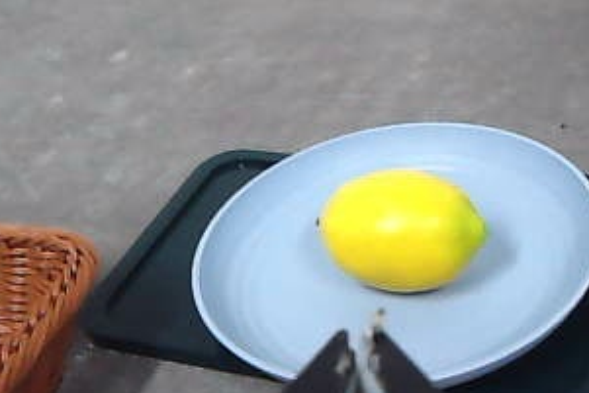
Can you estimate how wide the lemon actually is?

7.6 centimetres

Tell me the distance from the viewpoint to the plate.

44.1 centimetres

